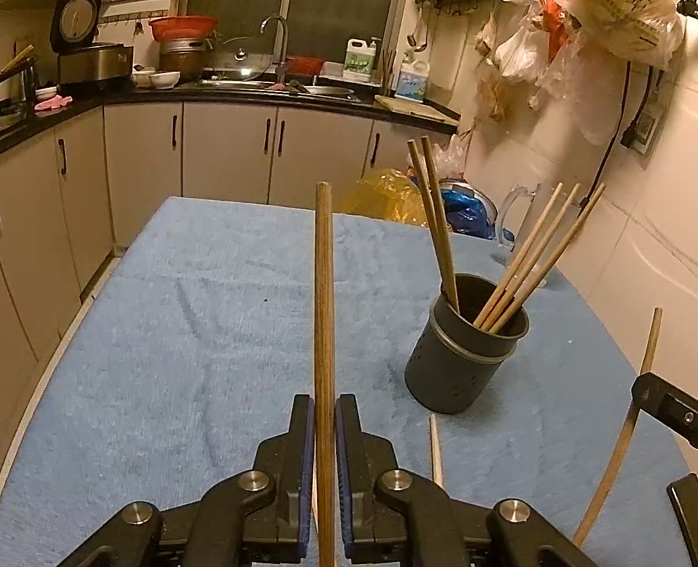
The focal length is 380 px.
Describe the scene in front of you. You are in a kitchen, facing a table covered with a blue cloth, and your gripper is holding a thin wooden stick upright. A dark cup with more sticks stands on the right side of the table, and another gripper at the right edge also holds a stick. Behind the table are pale cabinets, a dark countertop with a sink, and plastic bags hanging on the tiled wall.
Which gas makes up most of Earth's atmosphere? Nitrogen
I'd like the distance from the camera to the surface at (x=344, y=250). 51.5 cm, roughly.
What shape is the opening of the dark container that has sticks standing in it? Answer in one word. Round
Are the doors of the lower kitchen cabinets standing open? No, the cabinet doors in view are closed.
